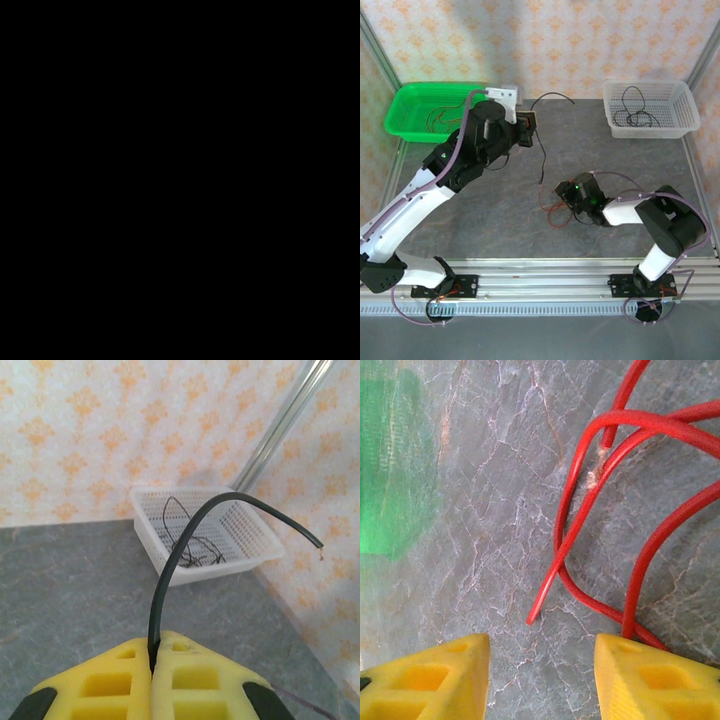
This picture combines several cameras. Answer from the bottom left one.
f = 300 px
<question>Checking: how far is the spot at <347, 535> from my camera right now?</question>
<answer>It's 675 mm away.</answer>
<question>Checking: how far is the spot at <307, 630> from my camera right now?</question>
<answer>It's 774 mm away.</answer>
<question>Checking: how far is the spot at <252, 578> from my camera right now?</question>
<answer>It's 792 mm away.</answer>
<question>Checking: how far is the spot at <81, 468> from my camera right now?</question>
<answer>It's 585 mm away.</answer>
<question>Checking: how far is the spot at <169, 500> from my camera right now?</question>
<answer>It's 768 mm away.</answer>
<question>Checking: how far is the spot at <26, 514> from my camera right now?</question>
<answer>It's 598 mm away.</answer>
